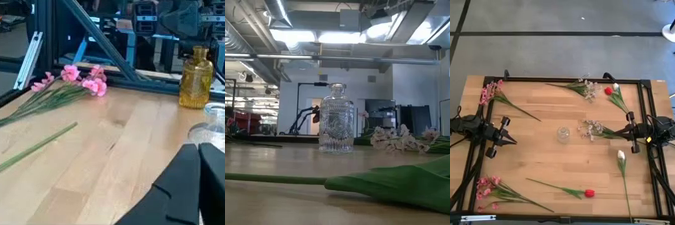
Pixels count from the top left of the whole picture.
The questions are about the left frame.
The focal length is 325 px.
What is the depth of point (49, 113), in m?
0.574
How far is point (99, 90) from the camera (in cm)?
70.0
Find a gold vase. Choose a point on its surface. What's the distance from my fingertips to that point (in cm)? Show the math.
Where the fingertips would meet: pixel (191, 160), depth ≈ 10.9 cm
Gold vase: pixel (197, 78), depth ≈ 67.4 cm
Ahead = object depth − fingertip depth = 67.4 − 10.9 = 56.5 cm
Right of the fingertips ≈ 6.8 cm
Down from the fingertips ≈ -7.4 cm
Distance = √(ahead² + right² + down²) = √(56.5² + 6.8² + (-7.4)²) = 57.4 cm
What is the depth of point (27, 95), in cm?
64.5
